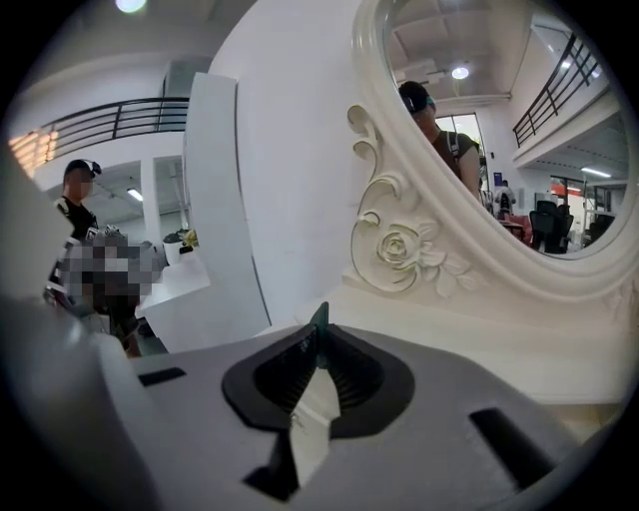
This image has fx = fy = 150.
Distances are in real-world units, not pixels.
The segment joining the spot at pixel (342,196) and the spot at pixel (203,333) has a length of 86.8 centimetres.
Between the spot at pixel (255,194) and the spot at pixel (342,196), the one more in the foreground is the spot at pixel (342,196).
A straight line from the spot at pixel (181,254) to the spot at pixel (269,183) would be 175.2 centimetres long.
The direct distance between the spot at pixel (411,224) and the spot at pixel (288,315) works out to 65.1 centimetres.
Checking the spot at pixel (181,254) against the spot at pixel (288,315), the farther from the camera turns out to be the spot at pixel (181,254).
